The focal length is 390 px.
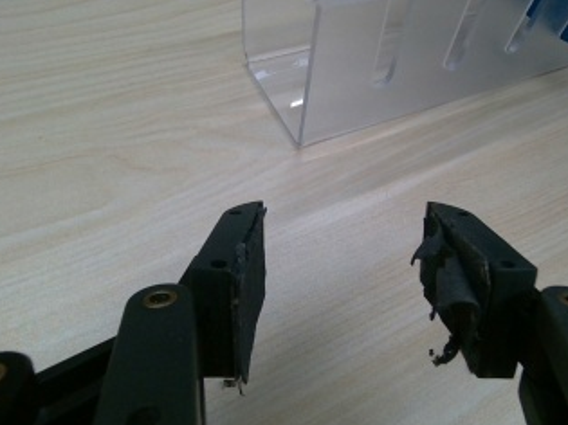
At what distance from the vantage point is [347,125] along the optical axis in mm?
184

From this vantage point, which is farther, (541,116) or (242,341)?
(541,116)

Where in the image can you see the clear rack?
(363,80)

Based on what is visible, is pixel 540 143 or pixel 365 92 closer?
pixel 365 92

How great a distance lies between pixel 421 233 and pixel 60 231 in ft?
0.465

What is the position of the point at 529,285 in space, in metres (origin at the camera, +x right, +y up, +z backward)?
(0.046, -0.014, -0.069)

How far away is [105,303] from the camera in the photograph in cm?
13.9

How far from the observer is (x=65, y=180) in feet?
0.549

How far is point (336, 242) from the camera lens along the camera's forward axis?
156 millimetres

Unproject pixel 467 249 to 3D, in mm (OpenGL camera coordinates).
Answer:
(39, -8, -80)

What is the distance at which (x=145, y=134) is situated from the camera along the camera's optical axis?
0.184m

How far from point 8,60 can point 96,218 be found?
114 millimetres

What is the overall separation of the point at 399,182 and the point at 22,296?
0.152 m

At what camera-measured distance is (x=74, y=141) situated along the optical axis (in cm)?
17.9

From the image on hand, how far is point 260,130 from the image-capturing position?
189 mm

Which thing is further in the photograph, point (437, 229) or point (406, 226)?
point (406, 226)

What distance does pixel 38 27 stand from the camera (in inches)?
8.75

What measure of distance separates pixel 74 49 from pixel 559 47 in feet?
0.874
